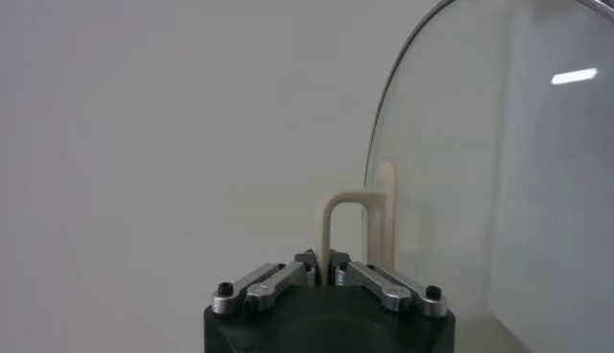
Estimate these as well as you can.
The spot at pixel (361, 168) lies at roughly 57 centimetres from the camera.
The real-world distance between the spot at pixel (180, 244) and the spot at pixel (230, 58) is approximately 35 centimetres.
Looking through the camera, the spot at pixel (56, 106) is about 58 centimetres away.
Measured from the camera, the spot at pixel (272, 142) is 57 centimetres away.
